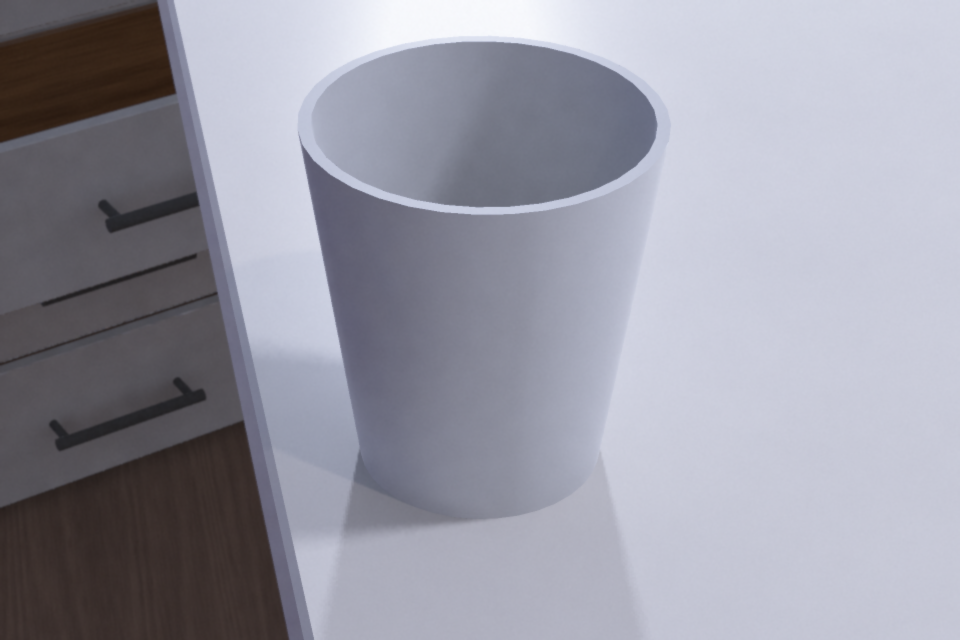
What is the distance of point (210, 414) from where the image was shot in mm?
2036

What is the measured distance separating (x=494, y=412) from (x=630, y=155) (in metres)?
0.07

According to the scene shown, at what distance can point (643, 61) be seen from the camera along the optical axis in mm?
742

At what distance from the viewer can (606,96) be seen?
544 mm

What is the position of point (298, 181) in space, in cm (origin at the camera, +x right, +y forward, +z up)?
(-5.3, 67.6, 4.0)

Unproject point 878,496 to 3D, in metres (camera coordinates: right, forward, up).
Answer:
(0.095, 0.554, -0.042)

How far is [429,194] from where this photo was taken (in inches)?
22.26

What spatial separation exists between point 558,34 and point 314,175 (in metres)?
0.27

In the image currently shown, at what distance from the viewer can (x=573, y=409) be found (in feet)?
1.75

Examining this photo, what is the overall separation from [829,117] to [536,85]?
0.18m

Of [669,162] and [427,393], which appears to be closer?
[427,393]

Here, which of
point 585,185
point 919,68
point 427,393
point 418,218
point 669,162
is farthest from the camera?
point 919,68

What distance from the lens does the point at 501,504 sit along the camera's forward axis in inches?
21.35

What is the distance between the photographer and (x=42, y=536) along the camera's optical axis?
193.6cm

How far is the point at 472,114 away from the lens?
0.56 metres

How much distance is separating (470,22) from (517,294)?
28.0 centimetres

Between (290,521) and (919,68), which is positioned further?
(919,68)

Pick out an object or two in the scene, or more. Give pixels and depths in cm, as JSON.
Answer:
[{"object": "cup", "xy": [482, 292], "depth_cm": 49.9}]
